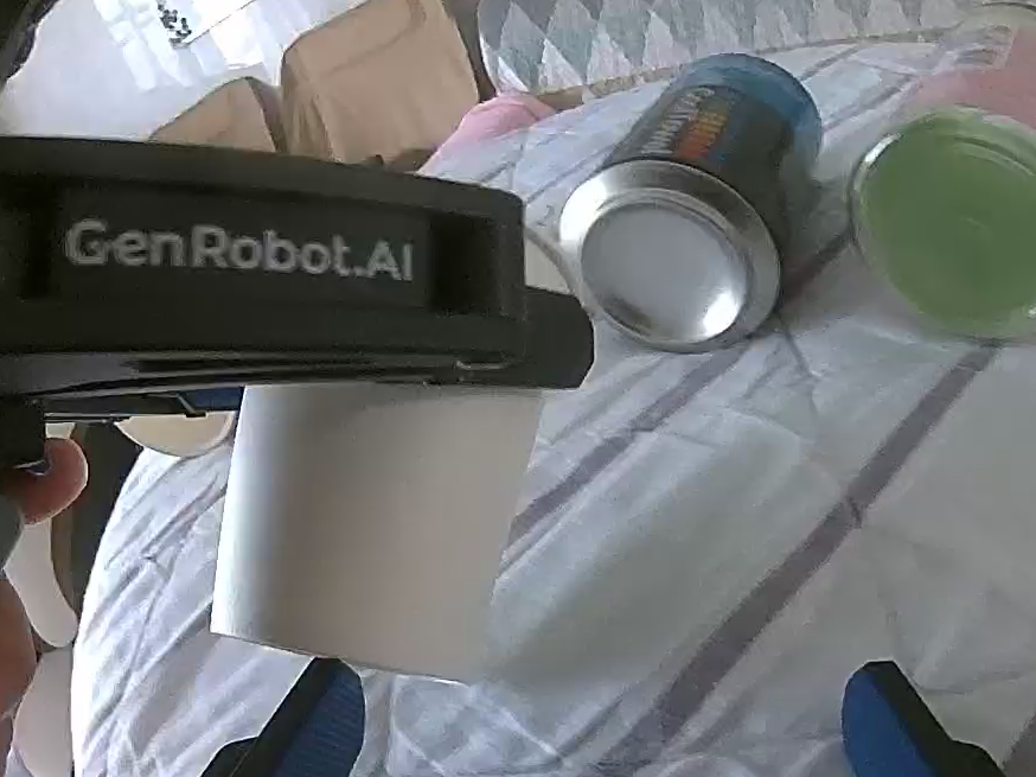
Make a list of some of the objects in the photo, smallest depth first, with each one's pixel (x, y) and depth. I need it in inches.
- metal beverage can: [678, 241]; 7.2 in
- pink cloth: [498, 115]; 45.3 in

